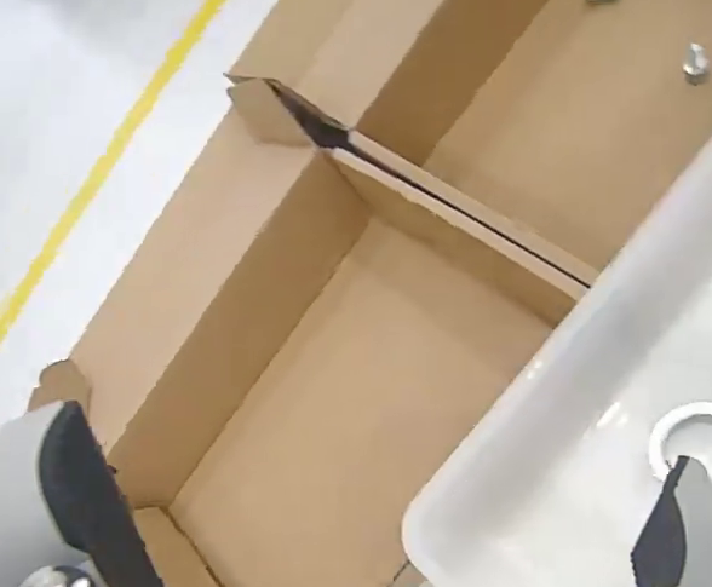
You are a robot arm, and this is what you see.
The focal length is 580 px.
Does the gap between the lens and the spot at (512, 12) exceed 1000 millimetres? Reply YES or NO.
NO
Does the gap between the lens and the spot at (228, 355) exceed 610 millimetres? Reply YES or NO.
NO
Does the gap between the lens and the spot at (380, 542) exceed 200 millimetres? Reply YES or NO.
YES
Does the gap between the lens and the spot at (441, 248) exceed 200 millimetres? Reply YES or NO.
YES
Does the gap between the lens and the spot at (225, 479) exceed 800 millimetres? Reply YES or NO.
NO
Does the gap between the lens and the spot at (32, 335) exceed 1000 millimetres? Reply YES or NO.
YES
